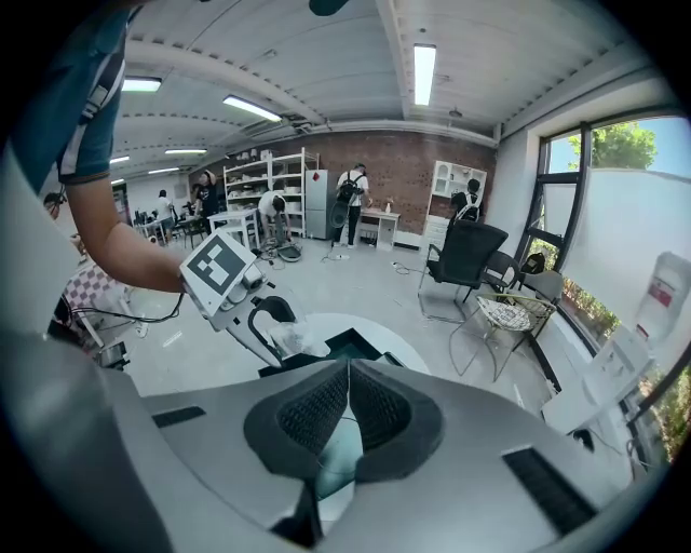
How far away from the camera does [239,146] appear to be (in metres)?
3.946

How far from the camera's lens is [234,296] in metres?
0.181

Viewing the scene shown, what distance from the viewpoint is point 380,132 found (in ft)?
9.577

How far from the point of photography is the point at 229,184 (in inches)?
158.87

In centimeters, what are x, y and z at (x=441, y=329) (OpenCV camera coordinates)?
(92.9, 52.7, 147.0)

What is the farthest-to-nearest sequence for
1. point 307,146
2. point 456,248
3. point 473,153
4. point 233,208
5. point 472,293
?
1. point 233,208
2. point 307,146
3. point 473,153
4. point 472,293
5. point 456,248

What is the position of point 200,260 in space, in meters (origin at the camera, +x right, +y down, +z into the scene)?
(-0.160, -0.018, 0.141)

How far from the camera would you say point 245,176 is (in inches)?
153.28

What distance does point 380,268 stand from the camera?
2.668 m

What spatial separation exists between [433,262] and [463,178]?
2.511 m

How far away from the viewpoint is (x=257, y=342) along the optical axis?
193mm

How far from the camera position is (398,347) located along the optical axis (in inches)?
17.04

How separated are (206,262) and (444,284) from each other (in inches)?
105.34

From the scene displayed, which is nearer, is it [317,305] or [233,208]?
[317,305]

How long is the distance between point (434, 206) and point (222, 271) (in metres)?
3.980

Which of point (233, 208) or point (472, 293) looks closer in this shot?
point (472, 293)

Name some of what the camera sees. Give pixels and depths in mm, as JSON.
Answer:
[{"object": "box", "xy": [351, 347], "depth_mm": 428}]
